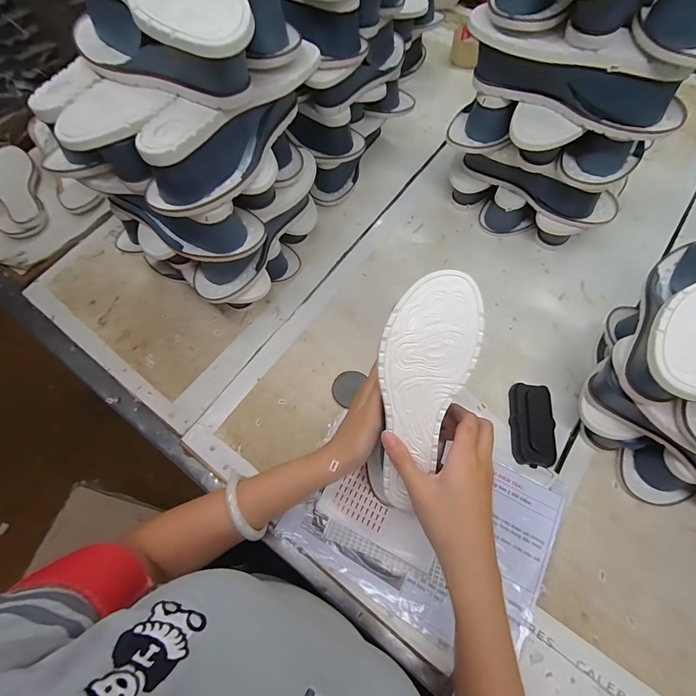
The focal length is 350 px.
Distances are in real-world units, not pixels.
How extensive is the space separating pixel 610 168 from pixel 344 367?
0.446 metres

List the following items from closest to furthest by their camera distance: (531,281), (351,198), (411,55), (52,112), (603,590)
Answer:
1. (52,112)
2. (603,590)
3. (531,281)
4. (351,198)
5. (411,55)

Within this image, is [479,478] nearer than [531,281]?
Yes

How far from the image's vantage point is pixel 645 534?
1.384 feet

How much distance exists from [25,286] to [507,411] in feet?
2.725

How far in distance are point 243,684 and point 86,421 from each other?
149.4cm

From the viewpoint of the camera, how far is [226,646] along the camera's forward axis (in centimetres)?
21.6

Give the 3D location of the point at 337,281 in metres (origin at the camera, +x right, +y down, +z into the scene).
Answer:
(-0.018, -0.111, 0.602)

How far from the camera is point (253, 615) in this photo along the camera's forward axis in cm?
24.6

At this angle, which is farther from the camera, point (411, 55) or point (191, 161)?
point (411, 55)

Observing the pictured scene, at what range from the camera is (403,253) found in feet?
2.048

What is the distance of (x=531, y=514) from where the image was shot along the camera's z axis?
435 millimetres

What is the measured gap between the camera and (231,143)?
38.9cm

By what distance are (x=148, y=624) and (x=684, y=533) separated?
57.1 centimetres

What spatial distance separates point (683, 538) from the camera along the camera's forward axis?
0.423 m

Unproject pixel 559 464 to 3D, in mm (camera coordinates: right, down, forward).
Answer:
(276, 153, 465)

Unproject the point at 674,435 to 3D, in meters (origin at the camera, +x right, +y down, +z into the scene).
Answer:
(0.318, 0.087, 0.352)

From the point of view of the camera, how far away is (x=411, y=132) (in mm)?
754

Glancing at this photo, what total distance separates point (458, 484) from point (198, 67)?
434 mm

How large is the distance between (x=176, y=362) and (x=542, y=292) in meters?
0.593

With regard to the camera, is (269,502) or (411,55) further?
(411,55)

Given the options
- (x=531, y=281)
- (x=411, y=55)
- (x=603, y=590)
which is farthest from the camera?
(x=411, y=55)

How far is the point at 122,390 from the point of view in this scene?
0.539m
